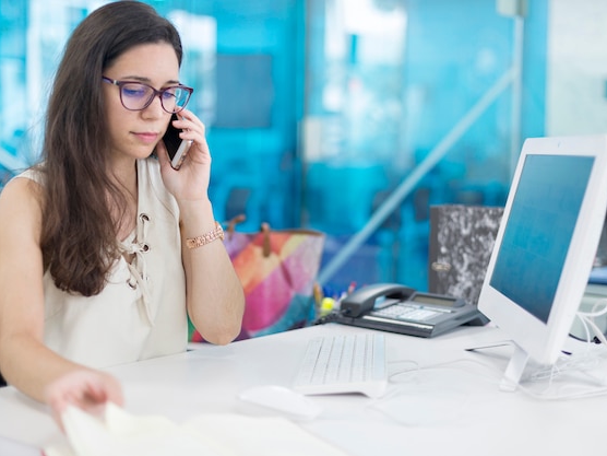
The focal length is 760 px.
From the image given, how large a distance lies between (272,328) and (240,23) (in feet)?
5.59

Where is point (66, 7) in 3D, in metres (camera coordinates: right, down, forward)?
(-0.97, -0.90, 3.10)

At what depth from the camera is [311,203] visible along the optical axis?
404cm

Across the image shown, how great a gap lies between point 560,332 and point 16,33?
2568 millimetres

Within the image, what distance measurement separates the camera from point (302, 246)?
273 cm

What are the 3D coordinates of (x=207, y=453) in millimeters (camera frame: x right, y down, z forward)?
(-112, 262, 890)

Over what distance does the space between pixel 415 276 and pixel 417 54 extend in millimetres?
1027

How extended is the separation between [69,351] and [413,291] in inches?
34.5

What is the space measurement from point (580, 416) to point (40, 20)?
2636 millimetres

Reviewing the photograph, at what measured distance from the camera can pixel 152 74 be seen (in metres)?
1.48

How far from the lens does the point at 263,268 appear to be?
2713 mm

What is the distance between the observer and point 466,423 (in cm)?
110

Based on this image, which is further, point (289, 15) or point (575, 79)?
point (289, 15)

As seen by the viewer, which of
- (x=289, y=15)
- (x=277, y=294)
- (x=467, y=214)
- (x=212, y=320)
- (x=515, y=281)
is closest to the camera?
(x=515, y=281)

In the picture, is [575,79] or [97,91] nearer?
[97,91]

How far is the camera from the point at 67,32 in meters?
3.11

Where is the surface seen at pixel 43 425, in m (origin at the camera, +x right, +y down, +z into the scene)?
(-0.37, 0.28, 1.07)

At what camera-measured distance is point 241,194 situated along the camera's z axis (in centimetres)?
383

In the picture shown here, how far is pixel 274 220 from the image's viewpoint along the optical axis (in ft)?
13.1

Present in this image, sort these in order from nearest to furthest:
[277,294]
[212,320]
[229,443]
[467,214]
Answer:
[229,443], [212,320], [467,214], [277,294]

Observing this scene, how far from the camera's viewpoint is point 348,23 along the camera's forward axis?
3.80m

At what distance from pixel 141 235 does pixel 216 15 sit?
2328mm
